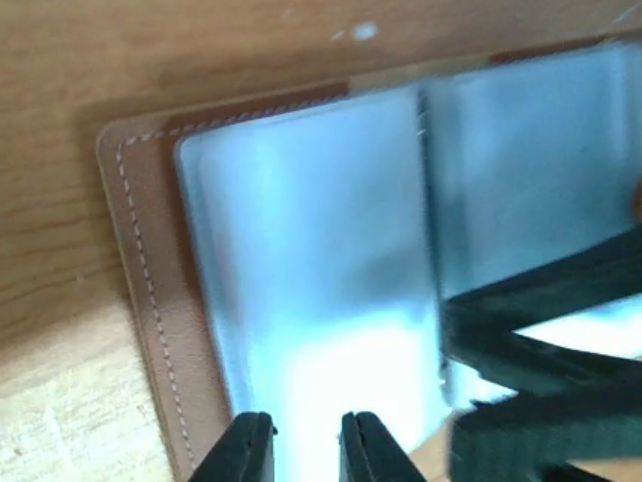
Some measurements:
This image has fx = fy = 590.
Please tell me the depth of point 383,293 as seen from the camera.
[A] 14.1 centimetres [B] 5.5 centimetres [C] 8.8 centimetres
A
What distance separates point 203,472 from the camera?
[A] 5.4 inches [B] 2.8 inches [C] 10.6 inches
B
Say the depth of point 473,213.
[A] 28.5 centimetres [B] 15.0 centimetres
B
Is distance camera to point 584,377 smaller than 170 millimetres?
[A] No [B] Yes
B
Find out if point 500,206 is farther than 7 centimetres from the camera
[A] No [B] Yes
B
